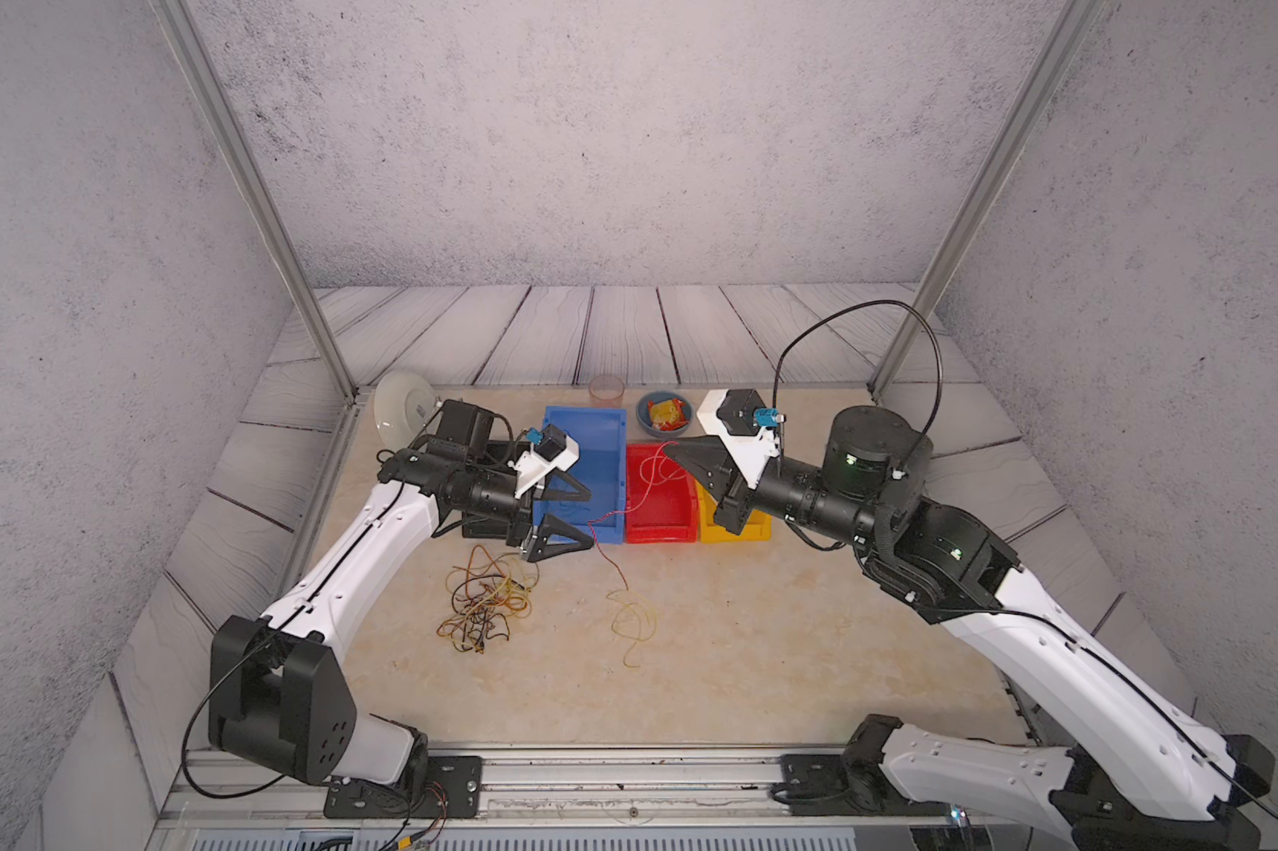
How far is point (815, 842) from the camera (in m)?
0.708
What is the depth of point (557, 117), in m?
0.855
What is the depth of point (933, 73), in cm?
81.4
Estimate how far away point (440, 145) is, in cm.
88.9
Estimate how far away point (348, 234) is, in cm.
99.8
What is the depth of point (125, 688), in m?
0.668
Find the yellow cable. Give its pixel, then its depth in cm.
(653, 586), 94.8 cm
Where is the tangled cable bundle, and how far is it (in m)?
(485, 595), 0.904 m
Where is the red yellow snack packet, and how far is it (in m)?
(671, 413), 1.136 m
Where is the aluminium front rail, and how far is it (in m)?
(566, 796), 0.745 m
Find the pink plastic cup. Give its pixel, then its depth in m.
(604, 392), 1.147 m
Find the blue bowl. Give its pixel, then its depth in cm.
(671, 413), 113.6 cm
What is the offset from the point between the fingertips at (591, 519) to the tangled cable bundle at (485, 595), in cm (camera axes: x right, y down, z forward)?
-16.7, 15.4, 19.1
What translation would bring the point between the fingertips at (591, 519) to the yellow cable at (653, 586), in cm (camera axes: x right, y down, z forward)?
10.9, 15.1, 23.5
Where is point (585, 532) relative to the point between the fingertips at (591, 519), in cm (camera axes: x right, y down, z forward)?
-0.8, 1.0, -3.5
